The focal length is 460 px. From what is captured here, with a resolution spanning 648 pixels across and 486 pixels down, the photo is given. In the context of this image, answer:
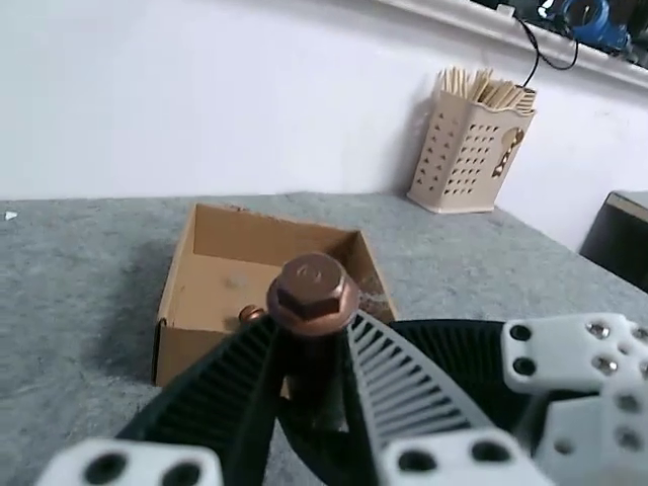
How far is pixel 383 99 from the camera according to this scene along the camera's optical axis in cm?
59.7

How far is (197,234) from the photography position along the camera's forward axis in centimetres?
39.0

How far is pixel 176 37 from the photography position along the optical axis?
0.423 m

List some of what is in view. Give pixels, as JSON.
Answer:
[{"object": "box", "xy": [177, 305]}]

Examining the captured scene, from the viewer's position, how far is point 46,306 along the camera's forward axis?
307mm

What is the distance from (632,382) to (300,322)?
0.249 feet

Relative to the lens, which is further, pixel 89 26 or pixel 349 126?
pixel 349 126

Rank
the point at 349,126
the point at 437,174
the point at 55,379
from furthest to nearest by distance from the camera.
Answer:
the point at 437,174 > the point at 349,126 > the point at 55,379

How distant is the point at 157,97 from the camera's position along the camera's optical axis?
0.440m

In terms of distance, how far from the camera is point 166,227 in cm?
43.6

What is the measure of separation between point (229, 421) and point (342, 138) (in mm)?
537

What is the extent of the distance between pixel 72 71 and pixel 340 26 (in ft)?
0.915

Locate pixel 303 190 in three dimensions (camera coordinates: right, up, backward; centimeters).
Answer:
(-2.7, 6.9, -59.9)

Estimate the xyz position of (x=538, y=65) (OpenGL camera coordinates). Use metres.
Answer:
(0.336, 0.280, -0.719)

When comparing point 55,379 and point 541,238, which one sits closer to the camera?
point 55,379

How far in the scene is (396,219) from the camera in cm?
59.6

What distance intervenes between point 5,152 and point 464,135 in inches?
20.31

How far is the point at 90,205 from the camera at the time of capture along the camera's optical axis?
43.7 cm
